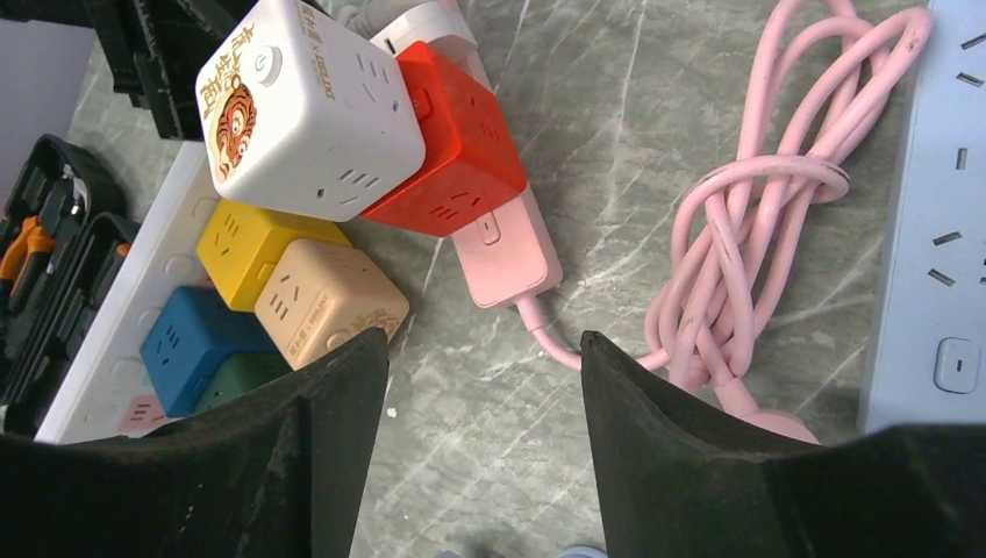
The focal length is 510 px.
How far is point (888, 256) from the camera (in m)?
0.180
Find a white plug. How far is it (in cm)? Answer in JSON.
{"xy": [309, 122], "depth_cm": 15.4}
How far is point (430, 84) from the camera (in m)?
0.205
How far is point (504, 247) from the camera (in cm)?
25.1
